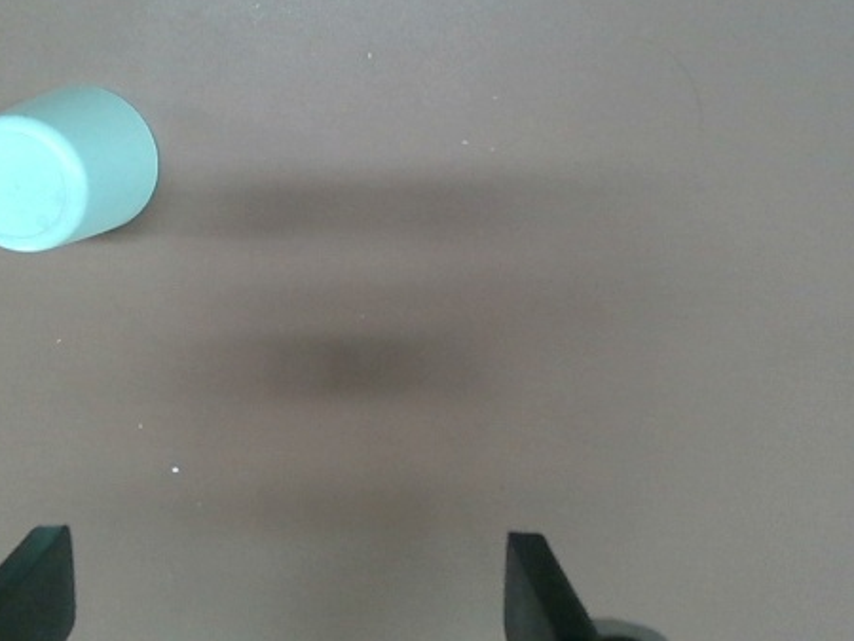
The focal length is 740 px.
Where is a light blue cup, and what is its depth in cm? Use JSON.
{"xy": [59, 169], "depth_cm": 29.4}
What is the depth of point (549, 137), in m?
0.37
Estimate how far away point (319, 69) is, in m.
0.36
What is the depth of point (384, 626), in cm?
46.3
